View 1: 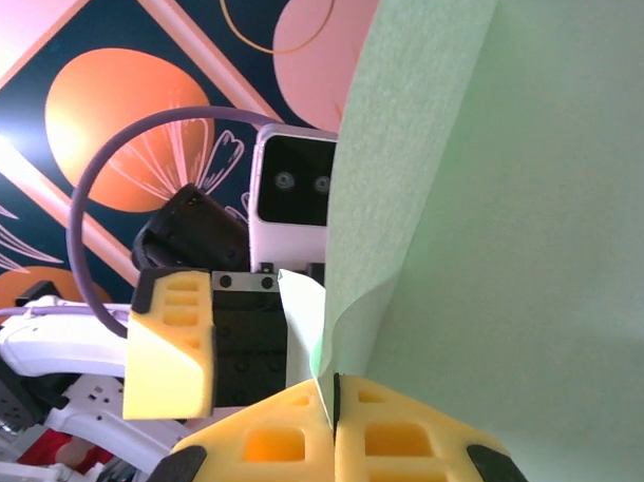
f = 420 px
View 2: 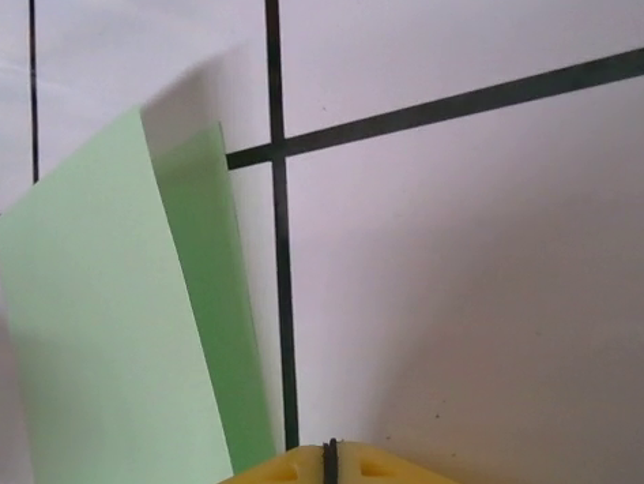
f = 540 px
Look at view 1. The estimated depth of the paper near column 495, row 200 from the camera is 14.9cm.
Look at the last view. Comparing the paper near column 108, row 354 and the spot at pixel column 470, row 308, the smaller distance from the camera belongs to the spot at pixel column 470, row 308.
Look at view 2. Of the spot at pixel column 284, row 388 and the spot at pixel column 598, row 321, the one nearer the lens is the spot at pixel column 598, row 321.
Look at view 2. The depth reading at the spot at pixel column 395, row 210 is 9.9cm.
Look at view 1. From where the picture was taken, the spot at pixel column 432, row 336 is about 15.1cm away.
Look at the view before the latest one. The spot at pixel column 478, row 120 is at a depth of 15.0cm.
